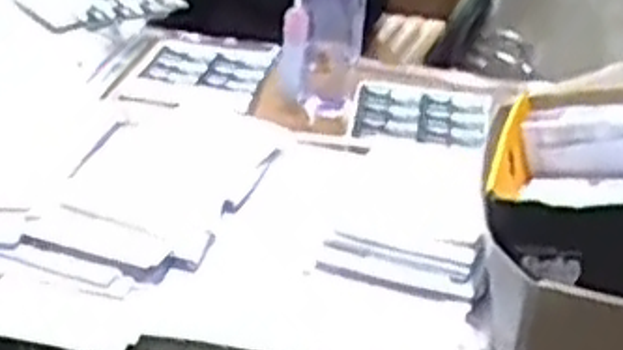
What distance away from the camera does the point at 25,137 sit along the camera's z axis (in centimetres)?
105.5

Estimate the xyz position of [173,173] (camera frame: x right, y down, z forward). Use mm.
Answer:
(-125, -2, 981)

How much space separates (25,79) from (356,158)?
0.37m

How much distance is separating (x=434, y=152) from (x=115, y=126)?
1.069 feet

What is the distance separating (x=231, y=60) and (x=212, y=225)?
0.40 meters

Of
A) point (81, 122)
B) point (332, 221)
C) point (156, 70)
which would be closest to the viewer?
point (332, 221)

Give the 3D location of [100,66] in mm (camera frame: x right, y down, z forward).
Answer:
(-240, -123, 1228)

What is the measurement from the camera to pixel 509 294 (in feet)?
2.38

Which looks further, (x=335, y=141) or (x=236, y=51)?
(x=236, y=51)

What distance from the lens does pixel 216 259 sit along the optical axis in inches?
35.24

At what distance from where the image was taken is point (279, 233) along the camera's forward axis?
92.4 centimetres

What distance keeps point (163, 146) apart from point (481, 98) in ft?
1.18

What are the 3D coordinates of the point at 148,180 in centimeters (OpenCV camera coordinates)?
(-14.5, 0.5, 96.7)

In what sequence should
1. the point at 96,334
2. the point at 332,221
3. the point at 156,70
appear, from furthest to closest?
1. the point at 156,70
2. the point at 332,221
3. the point at 96,334

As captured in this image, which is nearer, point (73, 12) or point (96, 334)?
point (96, 334)

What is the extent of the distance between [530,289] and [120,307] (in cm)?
32.4

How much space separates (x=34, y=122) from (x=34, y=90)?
7.8cm

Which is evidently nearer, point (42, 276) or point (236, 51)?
point (42, 276)

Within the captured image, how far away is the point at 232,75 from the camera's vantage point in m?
1.24

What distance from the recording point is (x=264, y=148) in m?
1.06

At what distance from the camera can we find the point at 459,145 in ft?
3.68

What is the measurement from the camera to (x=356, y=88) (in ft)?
3.87

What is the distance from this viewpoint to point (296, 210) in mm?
951
